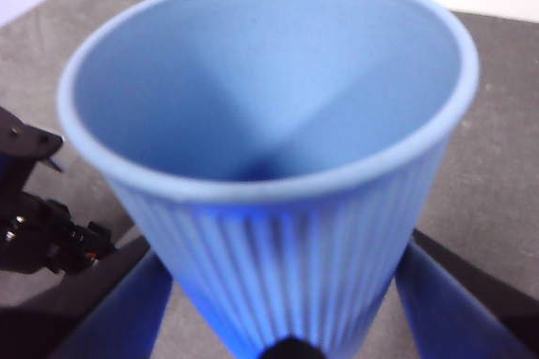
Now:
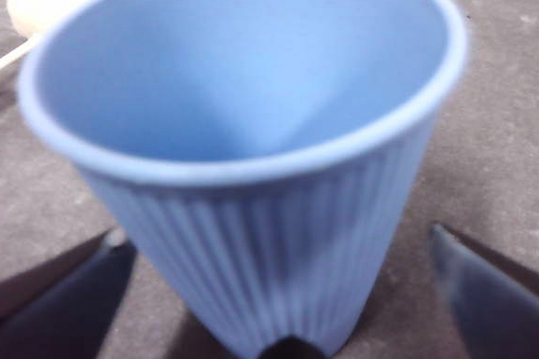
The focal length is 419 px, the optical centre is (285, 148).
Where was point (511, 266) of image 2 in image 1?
on the gripper
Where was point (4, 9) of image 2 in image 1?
hidden
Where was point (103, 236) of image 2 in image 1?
on the gripper
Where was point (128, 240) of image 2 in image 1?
on the gripper
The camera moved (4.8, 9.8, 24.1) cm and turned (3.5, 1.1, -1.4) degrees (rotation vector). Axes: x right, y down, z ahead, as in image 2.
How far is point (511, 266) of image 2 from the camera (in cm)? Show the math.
In image 1: it moves with the camera, so can't triangulate
Estimated depth ≈ 10.1 cm
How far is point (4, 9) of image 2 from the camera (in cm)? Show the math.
In image 1: hidden, so can't triangulate
Estimated depth ≈ 34.6 cm
